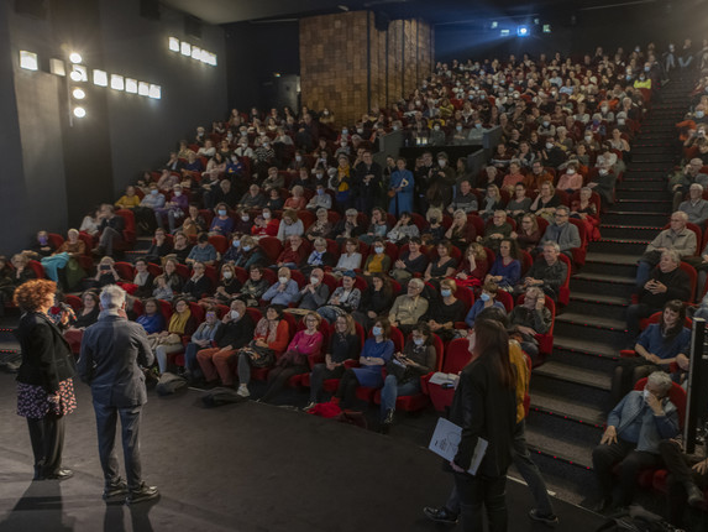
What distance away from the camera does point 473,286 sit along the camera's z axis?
575 centimetres

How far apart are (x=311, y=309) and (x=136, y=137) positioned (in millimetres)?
6885

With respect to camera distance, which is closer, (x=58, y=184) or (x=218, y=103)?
(x=58, y=184)

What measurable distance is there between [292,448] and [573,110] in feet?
30.4

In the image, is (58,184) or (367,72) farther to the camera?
(367,72)

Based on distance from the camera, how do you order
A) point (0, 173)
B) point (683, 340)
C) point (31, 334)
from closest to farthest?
1. point (31, 334)
2. point (683, 340)
3. point (0, 173)

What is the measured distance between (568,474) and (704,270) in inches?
96.2

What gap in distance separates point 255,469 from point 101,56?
29.5 feet

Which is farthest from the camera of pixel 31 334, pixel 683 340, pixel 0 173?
pixel 0 173

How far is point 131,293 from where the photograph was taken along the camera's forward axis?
723 centimetres

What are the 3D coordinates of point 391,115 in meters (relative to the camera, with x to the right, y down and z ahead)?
(0.81, -3.27, 12.35)

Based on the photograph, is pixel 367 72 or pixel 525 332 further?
pixel 367 72

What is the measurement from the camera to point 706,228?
5.85 m

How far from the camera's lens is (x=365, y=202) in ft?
27.0

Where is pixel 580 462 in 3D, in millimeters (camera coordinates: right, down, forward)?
(1556, 1346, 3881)

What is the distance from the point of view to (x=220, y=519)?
3.13 m

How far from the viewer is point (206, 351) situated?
567 cm

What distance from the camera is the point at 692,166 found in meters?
6.73

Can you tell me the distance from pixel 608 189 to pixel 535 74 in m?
7.60

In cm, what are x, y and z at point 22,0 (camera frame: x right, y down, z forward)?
(-497, -398, 862)

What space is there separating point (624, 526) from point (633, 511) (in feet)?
0.46

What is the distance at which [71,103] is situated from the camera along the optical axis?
947cm

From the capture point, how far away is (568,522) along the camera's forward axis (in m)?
3.08
